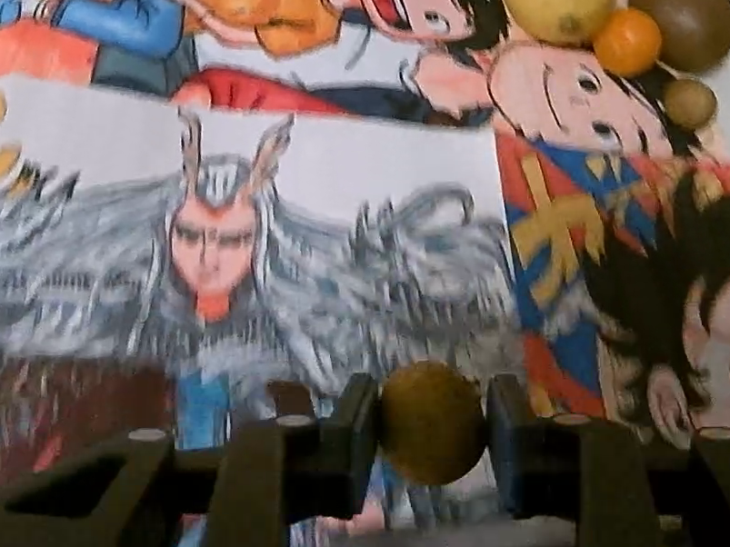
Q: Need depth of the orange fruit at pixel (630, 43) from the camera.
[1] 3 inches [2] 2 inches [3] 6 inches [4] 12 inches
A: 4
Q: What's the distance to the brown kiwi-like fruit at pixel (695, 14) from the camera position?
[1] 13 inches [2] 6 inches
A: 1
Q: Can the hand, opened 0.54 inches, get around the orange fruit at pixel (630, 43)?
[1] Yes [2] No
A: 2
